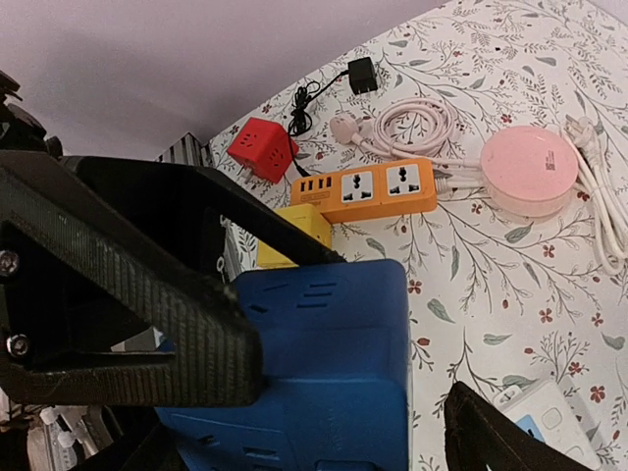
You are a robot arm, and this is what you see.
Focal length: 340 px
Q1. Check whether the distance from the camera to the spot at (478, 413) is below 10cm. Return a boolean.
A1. True

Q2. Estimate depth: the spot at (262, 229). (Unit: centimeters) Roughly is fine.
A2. 12

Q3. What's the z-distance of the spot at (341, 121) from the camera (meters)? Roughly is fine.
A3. 0.38

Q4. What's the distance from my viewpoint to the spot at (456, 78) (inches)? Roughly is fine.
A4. 15

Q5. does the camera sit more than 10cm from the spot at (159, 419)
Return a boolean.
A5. False

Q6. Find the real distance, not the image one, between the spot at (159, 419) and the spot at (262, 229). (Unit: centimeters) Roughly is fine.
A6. 7

